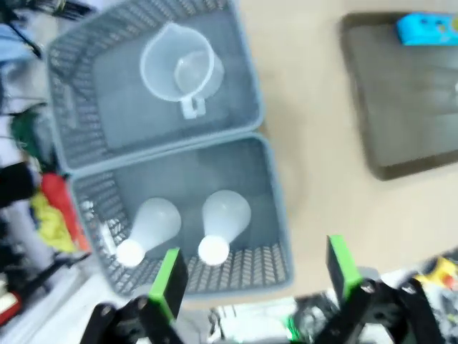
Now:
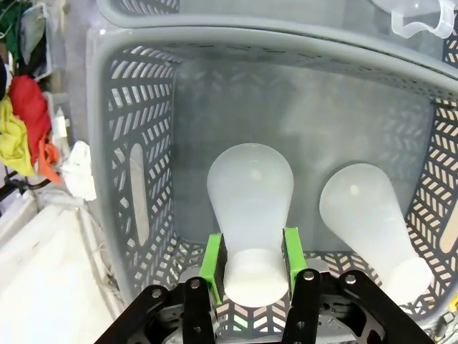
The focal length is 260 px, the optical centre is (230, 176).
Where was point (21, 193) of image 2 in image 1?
[69, 267]
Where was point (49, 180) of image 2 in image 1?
[90, 252]
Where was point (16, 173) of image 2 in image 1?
[61, 251]
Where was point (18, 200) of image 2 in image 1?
[67, 273]
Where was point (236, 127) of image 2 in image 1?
[147, 191]
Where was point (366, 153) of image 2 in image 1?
[218, 183]
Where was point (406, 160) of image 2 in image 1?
[250, 178]
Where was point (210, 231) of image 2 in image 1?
[158, 248]
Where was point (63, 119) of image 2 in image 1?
[90, 201]
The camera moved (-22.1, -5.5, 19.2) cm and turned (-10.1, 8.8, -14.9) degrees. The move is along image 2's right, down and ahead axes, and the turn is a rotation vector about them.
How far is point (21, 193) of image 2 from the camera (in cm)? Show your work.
Same point in image 1: (69, 267)
Lens distortion: too large to triangulate
Depth by eye ≈ 133.1 cm
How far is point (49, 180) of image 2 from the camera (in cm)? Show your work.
Same point in image 1: (90, 252)
Lens distortion: too large to triangulate
Depth by eye ≈ 116.2 cm
